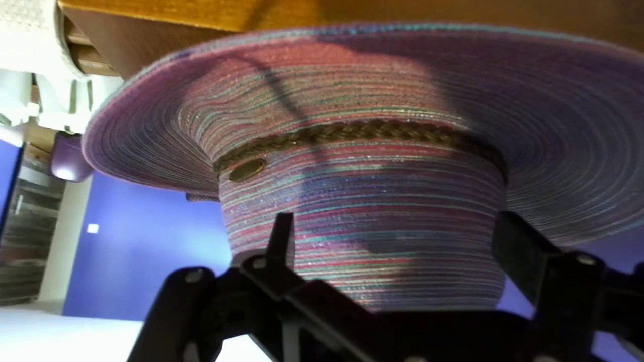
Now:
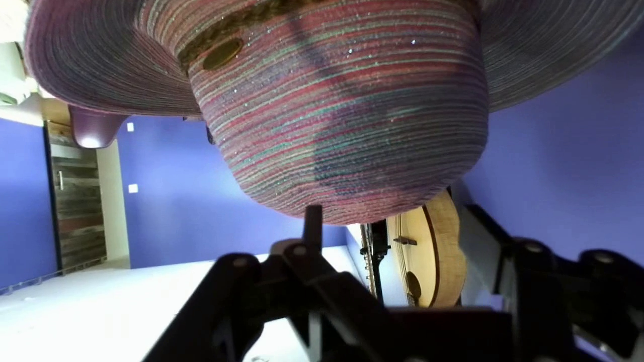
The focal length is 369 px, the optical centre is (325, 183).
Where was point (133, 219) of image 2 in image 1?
[81, 260]
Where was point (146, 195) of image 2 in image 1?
[104, 238]
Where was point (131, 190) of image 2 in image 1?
[89, 229]
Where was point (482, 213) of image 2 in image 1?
on the gripper
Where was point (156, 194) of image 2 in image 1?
[116, 240]
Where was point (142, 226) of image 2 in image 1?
[89, 270]
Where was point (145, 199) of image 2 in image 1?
[102, 243]
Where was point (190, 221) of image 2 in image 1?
[142, 275]
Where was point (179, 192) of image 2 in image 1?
[140, 242]
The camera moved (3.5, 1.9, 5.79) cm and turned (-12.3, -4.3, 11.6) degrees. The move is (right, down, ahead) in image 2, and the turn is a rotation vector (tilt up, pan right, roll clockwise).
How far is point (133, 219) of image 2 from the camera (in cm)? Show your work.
Match in image 1: (81, 260)
Lens distortion: small
Corrected for the turn = (81, 260) rotated by (12.3, 4.3, -11.6) degrees = (137, 220)
Shift in x = 137 - 133 = 4 px, too small to triangulate
Estimated depth: about 484.1 cm
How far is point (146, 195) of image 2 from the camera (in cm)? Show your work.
Match in image 1: (104, 238)
Lens distortion: small
Corrected for the turn = (104, 238) rotated by (12.3, 4.3, -11.6) degrees = (151, 196)
Shift in x = 151 - 146 = 5 px, too small to triangulate
Estimated depth: about 485.1 cm
